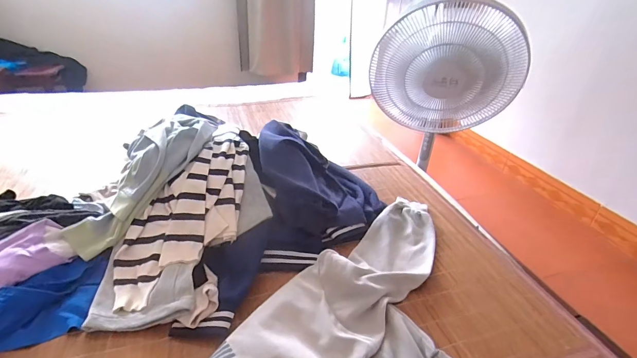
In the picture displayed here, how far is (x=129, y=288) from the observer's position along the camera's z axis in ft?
2.16

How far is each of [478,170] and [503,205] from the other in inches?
10.23

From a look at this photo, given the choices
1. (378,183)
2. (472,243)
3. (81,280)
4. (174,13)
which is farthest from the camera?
(174,13)

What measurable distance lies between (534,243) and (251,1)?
7.803 feet

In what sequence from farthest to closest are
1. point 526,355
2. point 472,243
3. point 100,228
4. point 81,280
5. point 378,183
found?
1. point 378,183
2. point 472,243
3. point 100,228
4. point 81,280
5. point 526,355

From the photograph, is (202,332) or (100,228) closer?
(202,332)

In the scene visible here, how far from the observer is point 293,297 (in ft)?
2.13

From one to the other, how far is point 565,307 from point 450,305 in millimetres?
245

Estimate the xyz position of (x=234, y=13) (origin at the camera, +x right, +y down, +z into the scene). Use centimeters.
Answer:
(-60.7, -120.1, 246.4)

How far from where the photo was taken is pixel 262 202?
31.29 inches

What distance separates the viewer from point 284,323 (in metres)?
0.60

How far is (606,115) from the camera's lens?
1.67 m

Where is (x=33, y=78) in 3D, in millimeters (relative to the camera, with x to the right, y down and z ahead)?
(-1642, -577, 1957)

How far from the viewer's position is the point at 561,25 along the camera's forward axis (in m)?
1.82

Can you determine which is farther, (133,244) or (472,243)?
(472,243)

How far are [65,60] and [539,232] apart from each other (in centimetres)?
307.7

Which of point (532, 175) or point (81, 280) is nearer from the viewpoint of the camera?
point (81, 280)

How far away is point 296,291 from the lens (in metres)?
0.66

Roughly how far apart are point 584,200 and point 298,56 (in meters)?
2.01

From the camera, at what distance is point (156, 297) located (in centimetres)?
62.0

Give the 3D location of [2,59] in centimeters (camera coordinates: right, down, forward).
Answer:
(-190.7, -72.3, 205.1)

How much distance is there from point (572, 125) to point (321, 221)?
1751 mm

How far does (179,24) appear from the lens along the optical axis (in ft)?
8.07
